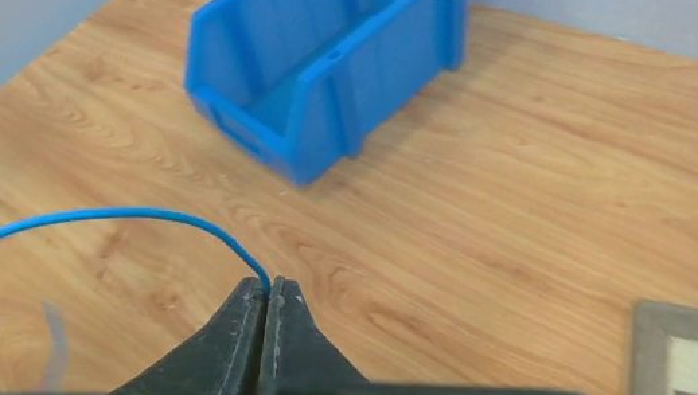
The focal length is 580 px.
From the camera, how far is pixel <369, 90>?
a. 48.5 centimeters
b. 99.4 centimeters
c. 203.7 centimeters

a. 48.5 centimeters

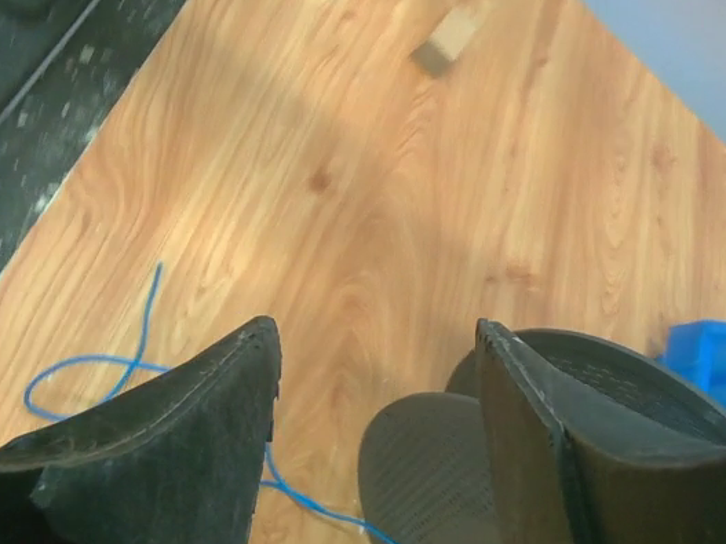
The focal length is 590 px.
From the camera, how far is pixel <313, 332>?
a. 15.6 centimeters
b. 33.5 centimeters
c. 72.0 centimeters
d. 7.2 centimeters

b. 33.5 centimeters

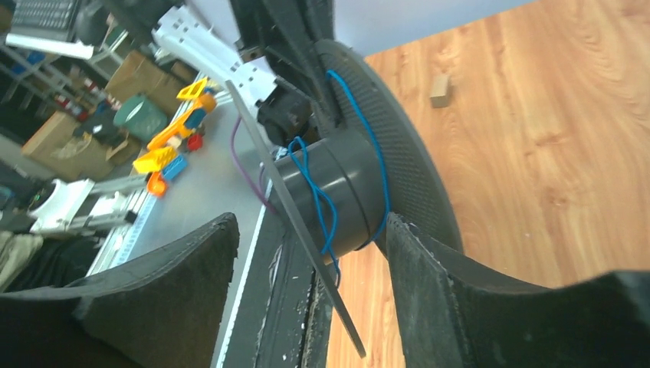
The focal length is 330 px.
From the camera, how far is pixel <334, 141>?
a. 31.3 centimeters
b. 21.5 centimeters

b. 21.5 centimeters

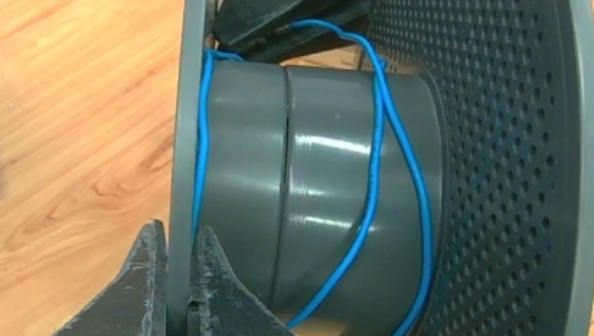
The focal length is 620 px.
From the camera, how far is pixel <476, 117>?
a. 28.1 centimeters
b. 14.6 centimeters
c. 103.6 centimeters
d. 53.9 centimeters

b. 14.6 centimeters

